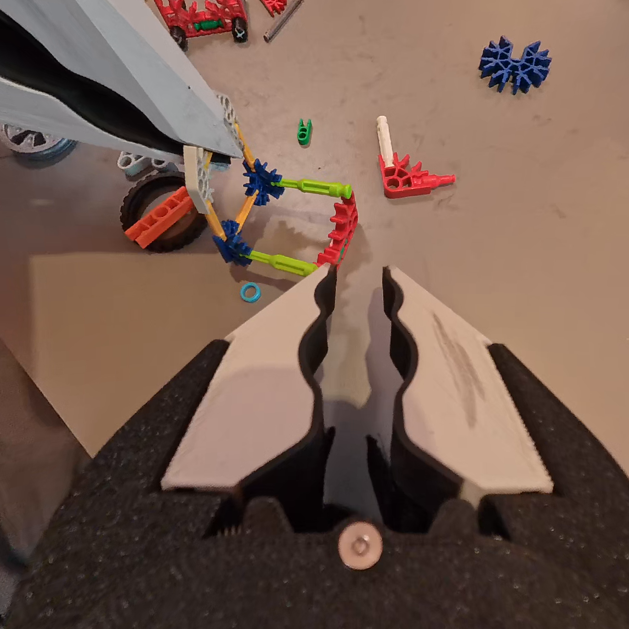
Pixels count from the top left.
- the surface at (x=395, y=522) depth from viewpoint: 14.5 centimeters.
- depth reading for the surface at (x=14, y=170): 23.3 centimeters.
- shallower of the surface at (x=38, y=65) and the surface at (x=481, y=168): The surface at (x=38, y=65).
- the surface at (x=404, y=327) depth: 10.0 centimeters.
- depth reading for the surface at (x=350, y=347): 16.8 centimeters.
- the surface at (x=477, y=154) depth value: 18.4 centimeters.
